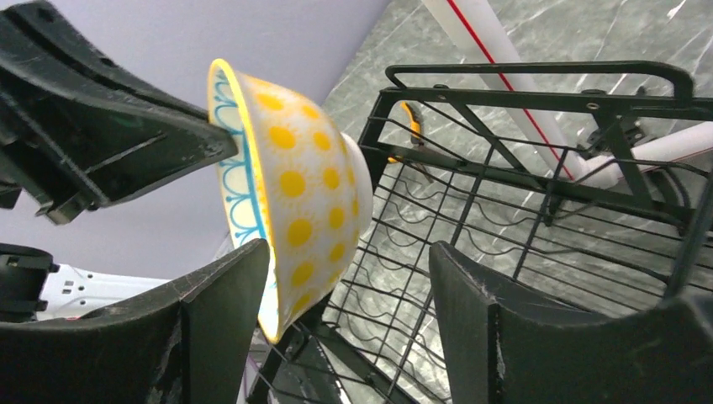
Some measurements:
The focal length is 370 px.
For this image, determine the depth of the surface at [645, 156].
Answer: 0.342 metres
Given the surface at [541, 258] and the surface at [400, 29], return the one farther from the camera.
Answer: the surface at [400, 29]
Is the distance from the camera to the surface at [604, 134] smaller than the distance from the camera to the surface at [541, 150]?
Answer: yes
